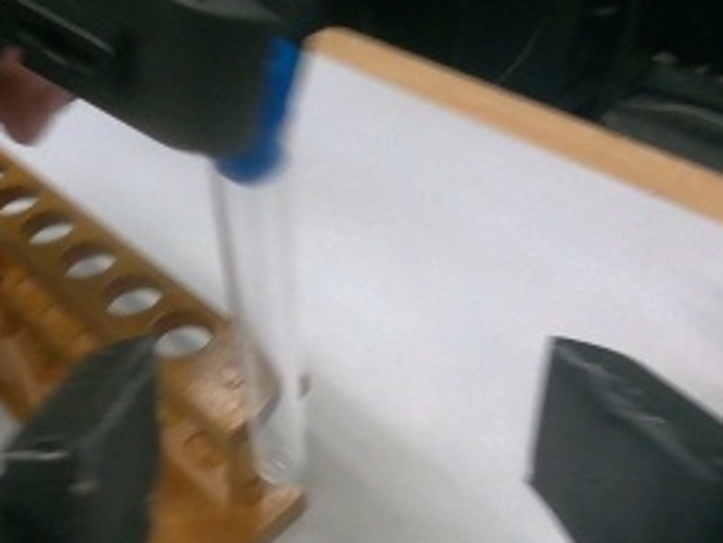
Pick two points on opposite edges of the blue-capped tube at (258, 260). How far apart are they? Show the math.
True span ≈ 1.4 cm
Opposite edges: (222, 262), (293, 260)
Apparent span = √((293 - 222)² + (262 - 260)²) = 71 px
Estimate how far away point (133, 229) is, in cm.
41.8
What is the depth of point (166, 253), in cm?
39.9
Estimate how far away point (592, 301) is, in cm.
36.5
